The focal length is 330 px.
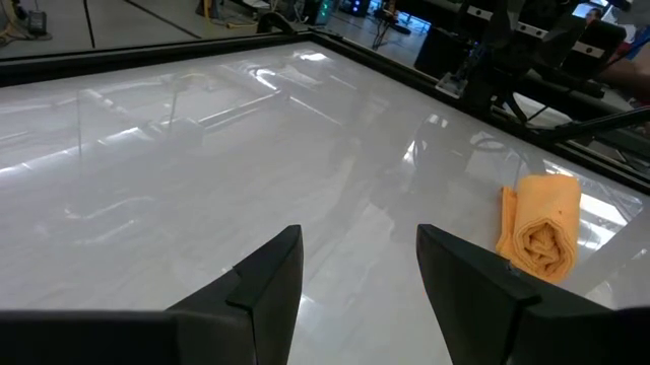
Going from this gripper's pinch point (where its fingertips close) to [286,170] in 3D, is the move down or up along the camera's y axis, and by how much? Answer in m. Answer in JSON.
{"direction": "up", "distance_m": 0.033}

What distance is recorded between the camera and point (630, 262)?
1.230 ft

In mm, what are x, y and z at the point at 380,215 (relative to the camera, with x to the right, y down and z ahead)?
(48, 27, 300)

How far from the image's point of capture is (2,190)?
19.8 centimetres

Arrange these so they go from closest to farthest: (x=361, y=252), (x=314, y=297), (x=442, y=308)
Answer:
(x=442, y=308) < (x=314, y=297) < (x=361, y=252)

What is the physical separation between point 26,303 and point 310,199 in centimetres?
18.8

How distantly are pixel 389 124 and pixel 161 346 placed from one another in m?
0.47

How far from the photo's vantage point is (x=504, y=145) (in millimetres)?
575

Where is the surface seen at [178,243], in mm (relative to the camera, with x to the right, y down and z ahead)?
(-95, 37, 207)

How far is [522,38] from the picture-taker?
17.43 inches

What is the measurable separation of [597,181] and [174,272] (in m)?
0.69

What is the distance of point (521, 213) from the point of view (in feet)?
0.97

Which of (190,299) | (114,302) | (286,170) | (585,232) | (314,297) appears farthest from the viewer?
(585,232)

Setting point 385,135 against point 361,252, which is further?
point 385,135

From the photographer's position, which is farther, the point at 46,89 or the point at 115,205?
the point at 46,89

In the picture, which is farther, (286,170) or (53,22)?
(53,22)

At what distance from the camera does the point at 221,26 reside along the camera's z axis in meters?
3.01

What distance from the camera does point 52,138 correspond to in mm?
247

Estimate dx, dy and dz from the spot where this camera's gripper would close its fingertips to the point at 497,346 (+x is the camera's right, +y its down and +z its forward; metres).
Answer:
(0.023, 0.012, -0.046)

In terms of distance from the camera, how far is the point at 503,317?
0.06m

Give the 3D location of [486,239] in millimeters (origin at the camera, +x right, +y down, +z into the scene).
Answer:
(157, 53, 322)

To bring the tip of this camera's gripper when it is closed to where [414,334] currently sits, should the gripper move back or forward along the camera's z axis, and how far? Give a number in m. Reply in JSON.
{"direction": "forward", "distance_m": 0.099}

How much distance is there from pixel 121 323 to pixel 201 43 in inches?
20.15

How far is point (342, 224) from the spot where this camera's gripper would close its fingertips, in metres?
0.16

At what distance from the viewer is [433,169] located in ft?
1.34

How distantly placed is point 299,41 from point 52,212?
1.980 ft

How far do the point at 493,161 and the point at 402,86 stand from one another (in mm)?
260
